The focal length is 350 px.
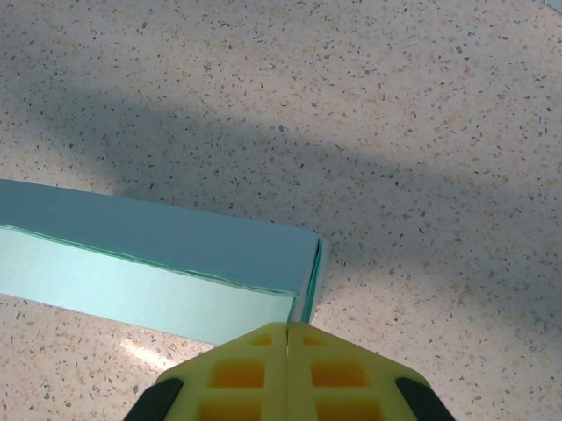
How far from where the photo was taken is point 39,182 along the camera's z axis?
249 mm

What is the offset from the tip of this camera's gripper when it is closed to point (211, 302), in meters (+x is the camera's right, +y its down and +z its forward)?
(-0.023, -0.008, 0.012)

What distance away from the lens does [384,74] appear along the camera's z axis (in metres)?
0.223

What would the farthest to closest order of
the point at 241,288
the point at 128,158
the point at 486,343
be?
the point at 128,158 > the point at 486,343 > the point at 241,288

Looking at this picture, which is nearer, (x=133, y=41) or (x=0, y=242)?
(x=0, y=242)

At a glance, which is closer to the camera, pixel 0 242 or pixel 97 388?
pixel 0 242

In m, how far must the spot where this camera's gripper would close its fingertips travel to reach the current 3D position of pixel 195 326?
0.035

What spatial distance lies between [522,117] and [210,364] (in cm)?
22.9

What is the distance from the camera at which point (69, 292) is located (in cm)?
12.0

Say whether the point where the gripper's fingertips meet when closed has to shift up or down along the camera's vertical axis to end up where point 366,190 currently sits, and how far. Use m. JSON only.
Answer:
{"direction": "up", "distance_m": 0.049}

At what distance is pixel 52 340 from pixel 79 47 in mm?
216

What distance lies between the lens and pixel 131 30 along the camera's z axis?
0.257 meters

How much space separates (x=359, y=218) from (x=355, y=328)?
0.215 feet

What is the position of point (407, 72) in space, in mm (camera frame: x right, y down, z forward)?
(81, -92, 221)

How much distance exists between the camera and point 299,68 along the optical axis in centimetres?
23.2

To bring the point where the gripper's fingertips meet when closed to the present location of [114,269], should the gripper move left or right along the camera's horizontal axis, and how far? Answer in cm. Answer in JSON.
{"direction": "left", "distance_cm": 5.5}

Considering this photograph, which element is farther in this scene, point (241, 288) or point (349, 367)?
point (241, 288)

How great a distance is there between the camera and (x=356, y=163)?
0.712 ft

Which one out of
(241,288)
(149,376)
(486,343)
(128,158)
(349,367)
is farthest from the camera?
(128,158)

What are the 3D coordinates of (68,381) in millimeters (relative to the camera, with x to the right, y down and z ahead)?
(-140, 111, 224)

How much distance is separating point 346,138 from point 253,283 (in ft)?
0.480

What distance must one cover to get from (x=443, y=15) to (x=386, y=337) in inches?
8.20

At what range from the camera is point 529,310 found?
0.191 m

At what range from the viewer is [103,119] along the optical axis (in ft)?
0.817

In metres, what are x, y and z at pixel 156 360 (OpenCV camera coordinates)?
(-0.080, 0.094, 0.217)

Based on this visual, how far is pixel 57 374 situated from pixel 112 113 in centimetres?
18.3

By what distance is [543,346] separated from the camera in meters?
0.187
